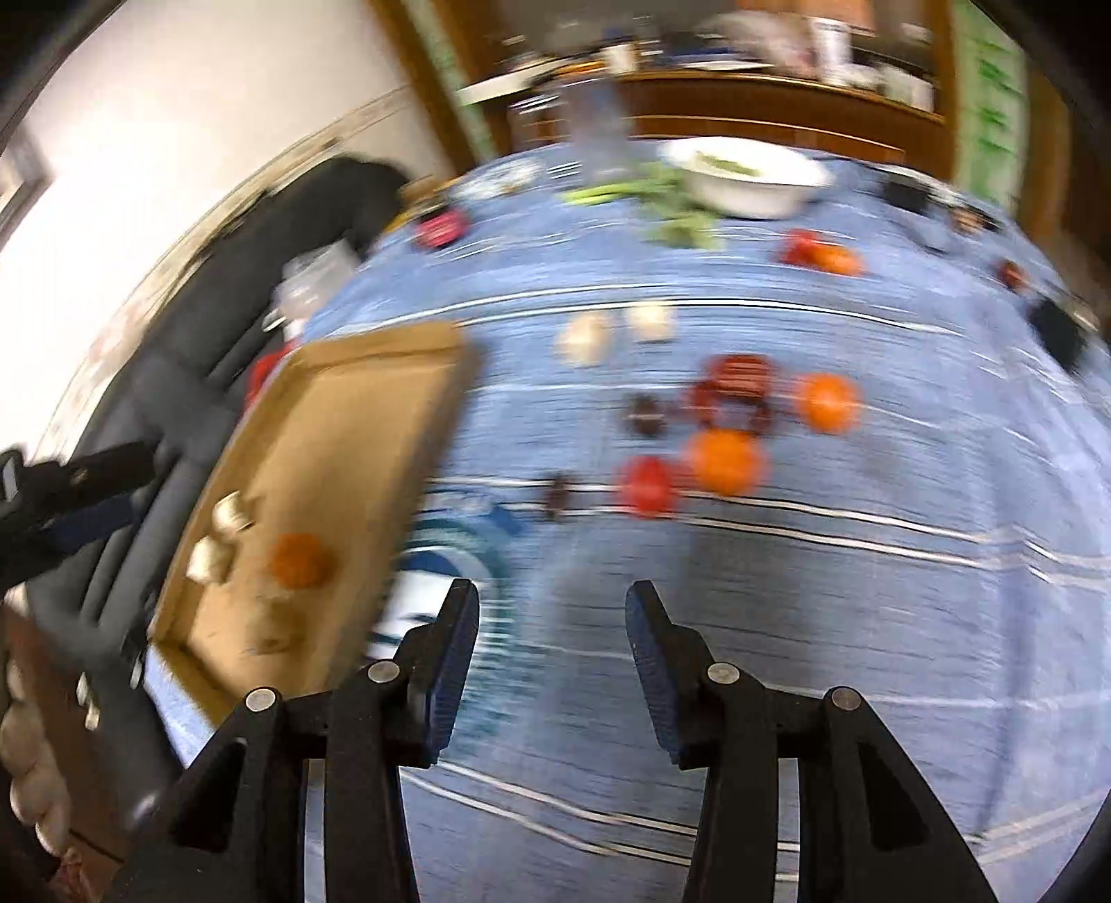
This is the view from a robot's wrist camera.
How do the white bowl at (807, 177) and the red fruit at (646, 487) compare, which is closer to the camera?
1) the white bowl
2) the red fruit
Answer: 2)
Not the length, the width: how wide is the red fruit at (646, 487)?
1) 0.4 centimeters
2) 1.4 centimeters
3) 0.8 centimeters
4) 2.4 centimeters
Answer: 4)
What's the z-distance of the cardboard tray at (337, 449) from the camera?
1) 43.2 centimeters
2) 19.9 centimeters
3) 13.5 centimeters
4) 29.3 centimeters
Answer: 4)
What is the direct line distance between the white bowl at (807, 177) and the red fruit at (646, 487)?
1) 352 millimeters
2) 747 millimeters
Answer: 1)
